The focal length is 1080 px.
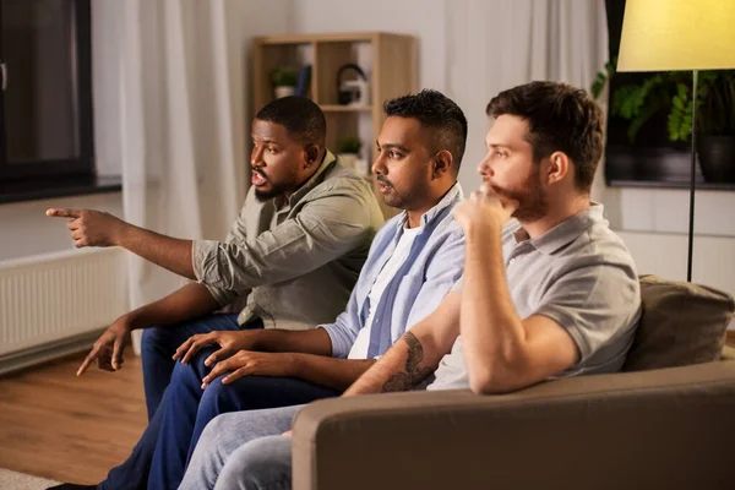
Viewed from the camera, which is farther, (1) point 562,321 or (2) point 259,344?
(2) point 259,344

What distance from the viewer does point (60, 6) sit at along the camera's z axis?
4.83 metres

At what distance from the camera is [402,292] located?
2346 mm

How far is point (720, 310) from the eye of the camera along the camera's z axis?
1877mm

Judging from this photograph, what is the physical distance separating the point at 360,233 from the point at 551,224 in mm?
994

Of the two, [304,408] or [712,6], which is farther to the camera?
[712,6]

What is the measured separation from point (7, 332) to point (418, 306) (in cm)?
244

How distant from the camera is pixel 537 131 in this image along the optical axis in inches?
72.4

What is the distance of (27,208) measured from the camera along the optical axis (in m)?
4.42

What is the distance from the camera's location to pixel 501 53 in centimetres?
494

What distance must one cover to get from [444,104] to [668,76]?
2.76 metres

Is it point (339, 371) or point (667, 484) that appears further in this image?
point (339, 371)

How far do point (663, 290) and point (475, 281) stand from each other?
39 cm

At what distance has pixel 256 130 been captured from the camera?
2881mm

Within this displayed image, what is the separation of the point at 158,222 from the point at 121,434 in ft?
4.79

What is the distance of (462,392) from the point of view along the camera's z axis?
169cm

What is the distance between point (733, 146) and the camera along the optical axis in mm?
4836

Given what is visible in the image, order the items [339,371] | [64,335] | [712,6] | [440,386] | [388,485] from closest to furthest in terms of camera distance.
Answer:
[388,485] < [440,386] < [339,371] < [712,6] < [64,335]

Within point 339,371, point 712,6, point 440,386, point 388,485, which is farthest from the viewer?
point 712,6

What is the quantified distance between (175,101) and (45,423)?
5.47 ft

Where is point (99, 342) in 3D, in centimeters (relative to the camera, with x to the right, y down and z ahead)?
(-68, 25, 275)

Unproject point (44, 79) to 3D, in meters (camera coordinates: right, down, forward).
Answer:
(-1.43, -0.74, 4.80)

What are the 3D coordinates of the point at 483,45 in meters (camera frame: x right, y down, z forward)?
(0.53, -0.91, 4.93)
